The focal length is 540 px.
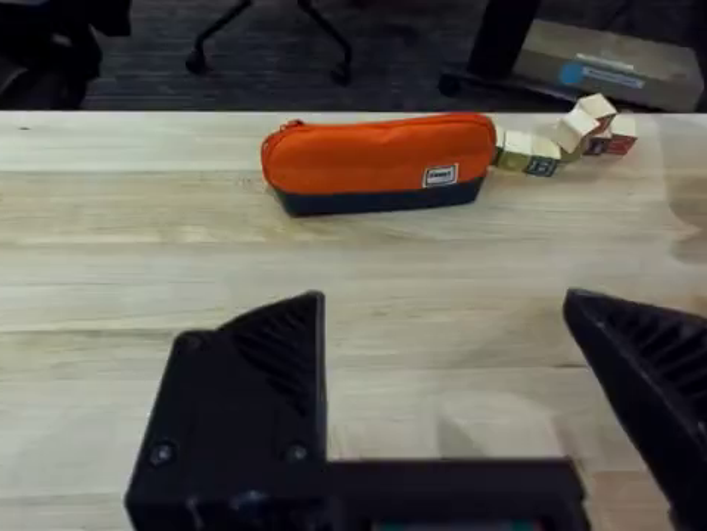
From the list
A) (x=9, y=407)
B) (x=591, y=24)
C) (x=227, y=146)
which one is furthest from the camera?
(x=591, y=24)

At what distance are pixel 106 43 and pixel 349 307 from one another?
1918 mm

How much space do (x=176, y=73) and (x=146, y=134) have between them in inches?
58.16

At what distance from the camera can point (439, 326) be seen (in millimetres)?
504

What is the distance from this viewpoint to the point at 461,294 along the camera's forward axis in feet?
1.720

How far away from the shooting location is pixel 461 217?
0.572 meters

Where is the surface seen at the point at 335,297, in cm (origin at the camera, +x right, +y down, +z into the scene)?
(-1.8, 3.0, 51.0)

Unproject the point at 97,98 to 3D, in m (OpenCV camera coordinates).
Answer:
(-0.886, -0.580, 1.828)

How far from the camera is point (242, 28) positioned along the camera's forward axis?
205.4 centimetres

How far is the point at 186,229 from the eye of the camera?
53.8 cm

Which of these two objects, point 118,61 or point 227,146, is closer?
point 227,146

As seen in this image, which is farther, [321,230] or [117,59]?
[117,59]

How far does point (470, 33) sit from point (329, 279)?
75.80 inches

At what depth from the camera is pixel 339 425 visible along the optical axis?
449mm

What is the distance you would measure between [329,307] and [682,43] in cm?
231.5

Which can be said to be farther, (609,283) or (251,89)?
(251,89)

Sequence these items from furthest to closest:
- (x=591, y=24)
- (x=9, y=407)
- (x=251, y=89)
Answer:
(x=591, y=24)
(x=251, y=89)
(x=9, y=407)

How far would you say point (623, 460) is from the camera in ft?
1.497

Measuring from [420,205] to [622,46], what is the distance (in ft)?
5.921

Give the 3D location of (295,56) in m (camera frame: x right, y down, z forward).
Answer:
(-0.218, -0.777, 2.001)

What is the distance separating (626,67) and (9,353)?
2055 millimetres

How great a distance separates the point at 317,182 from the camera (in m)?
0.521

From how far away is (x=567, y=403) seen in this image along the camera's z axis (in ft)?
1.566
